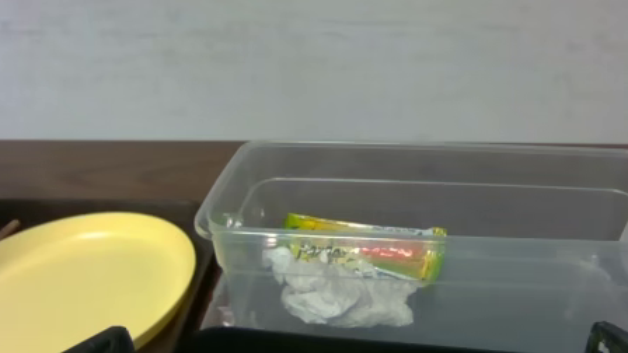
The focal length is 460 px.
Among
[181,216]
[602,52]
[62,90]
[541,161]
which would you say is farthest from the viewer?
[62,90]

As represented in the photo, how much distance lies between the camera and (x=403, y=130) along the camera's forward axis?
1.985ft

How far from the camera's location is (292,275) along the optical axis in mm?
283

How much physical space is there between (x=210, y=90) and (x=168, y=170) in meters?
0.119

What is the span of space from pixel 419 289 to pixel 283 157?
151 millimetres

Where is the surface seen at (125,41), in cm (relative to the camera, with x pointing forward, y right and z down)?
(58.1, -22.8, -16.4)

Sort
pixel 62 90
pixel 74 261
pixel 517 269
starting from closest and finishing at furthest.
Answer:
pixel 517 269
pixel 74 261
pixel 62 90

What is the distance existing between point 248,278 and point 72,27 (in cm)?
45.1

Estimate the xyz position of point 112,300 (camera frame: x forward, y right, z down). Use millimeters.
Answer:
(351, -151, 94)

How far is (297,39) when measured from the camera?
1.847ft

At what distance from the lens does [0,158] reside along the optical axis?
602 millimetres

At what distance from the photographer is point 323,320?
0.957 ft

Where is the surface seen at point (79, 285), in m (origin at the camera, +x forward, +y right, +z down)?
(0.370, -0.185, 0.086)

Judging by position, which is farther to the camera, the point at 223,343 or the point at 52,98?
the point at 52,98

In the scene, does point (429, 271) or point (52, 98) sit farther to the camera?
point (52, 98)

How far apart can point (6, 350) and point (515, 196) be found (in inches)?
15.10

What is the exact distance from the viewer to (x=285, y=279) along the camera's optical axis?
0.287 meters

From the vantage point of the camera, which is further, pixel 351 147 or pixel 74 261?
pixel 74 261

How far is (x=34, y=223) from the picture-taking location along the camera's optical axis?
452mm

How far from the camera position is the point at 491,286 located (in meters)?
0.264

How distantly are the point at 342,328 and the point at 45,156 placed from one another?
0.489 m

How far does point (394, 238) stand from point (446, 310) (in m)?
0.070

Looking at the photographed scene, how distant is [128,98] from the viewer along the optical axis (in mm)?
617
